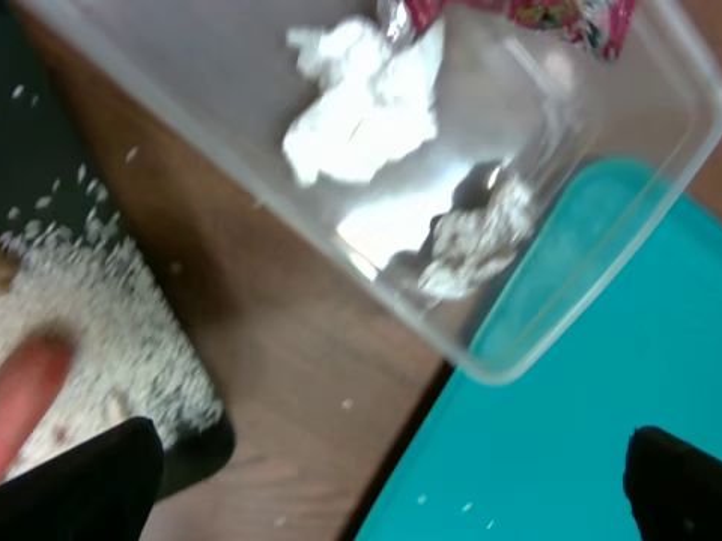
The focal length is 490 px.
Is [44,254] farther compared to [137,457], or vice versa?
[44,254]

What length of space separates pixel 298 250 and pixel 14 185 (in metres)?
0.150

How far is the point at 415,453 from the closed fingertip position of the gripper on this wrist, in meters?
0.257

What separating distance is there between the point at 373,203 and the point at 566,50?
0.161m

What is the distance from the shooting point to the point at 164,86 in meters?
0.270

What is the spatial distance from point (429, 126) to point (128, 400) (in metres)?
0.234

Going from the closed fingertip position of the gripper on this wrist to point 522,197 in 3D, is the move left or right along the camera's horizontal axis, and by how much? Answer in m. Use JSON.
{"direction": "right", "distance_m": 0.088}

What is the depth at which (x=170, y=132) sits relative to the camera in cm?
27.8

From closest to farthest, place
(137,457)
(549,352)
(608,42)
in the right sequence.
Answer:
(137,457) < (608,42) < (549,352)

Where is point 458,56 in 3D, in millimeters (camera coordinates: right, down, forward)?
(60, -131, 294)

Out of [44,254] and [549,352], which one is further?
[549,352]

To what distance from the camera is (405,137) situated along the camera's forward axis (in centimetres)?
27.9

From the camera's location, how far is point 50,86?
0.262 metres

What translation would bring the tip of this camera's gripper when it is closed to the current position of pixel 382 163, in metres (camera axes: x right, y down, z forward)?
(0.007, -0.097, 0.192)

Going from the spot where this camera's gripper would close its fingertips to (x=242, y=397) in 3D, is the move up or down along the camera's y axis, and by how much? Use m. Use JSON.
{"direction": "down", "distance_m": 0.045}

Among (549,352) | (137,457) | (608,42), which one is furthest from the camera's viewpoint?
(549,352)

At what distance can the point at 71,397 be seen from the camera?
281mm

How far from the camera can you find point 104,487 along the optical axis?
3.17 inches

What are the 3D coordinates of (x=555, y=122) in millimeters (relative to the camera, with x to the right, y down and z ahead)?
(128, -97, 312)

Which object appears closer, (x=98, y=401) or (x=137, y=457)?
(x=137, y=457)

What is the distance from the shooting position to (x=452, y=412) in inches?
13.19

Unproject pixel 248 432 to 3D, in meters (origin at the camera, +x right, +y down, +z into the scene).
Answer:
(-0.070, 0.102, 0.314)

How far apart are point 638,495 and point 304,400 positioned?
24.9 cm

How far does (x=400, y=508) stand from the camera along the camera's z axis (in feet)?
1.116

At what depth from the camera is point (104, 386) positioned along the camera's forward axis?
0.934 feet

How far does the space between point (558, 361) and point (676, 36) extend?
240mm

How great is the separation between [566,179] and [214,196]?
22.4 centimetres
